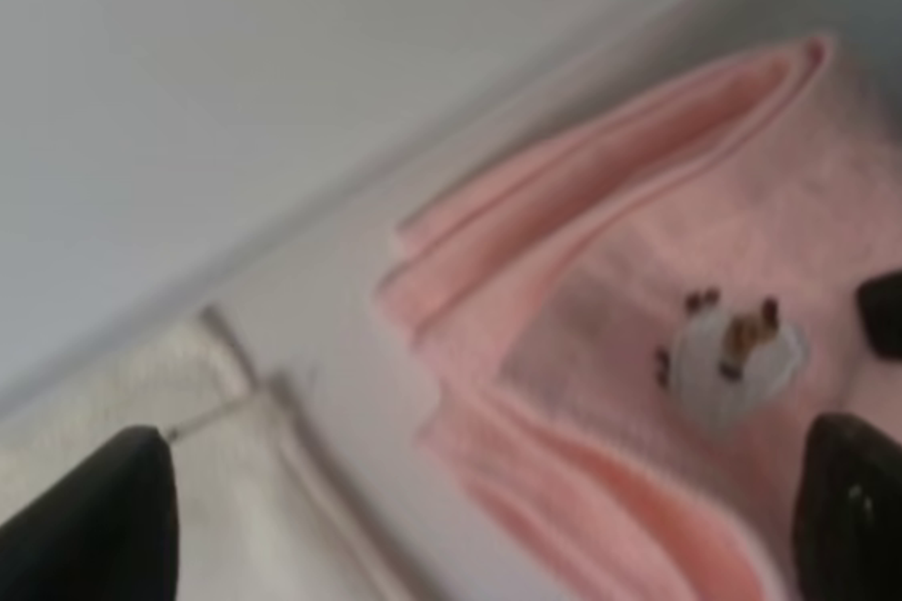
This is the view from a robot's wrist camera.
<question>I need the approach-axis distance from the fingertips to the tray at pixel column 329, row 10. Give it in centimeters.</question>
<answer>12.5 centimeters</answer>
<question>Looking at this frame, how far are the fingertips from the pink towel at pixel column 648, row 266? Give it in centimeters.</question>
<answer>12.8 centimeters</answer>
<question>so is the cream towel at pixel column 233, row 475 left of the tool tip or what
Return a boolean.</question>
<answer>True</answer>
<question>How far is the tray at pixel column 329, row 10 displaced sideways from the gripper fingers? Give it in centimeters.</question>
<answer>3.0 centimeters to the left</answer>
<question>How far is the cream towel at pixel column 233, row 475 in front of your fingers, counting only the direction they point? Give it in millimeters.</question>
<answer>86 millimeters</answer>
